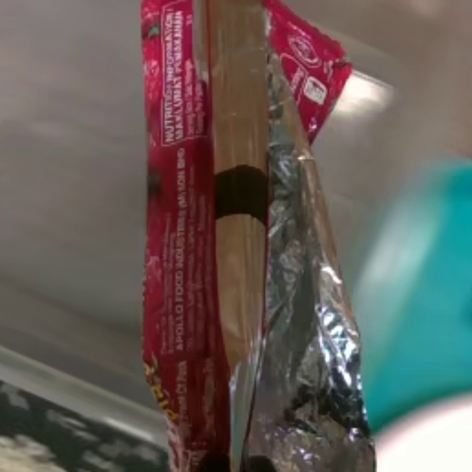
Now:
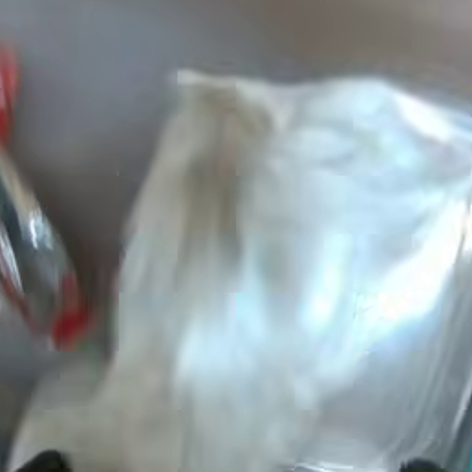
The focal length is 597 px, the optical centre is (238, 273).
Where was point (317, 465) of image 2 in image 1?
hidden
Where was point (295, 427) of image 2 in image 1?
hidden
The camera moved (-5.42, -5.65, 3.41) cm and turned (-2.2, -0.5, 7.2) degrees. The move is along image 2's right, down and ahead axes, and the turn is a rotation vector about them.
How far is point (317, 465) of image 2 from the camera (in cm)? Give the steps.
Same point in image 1: hidden, so can't triangulate
Estimated depth ≈ 25.5 cm
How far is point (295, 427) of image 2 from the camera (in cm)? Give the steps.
Same point in image 1: hidden, so can't triangulate
Estimated depth ≈ 25.3 cm
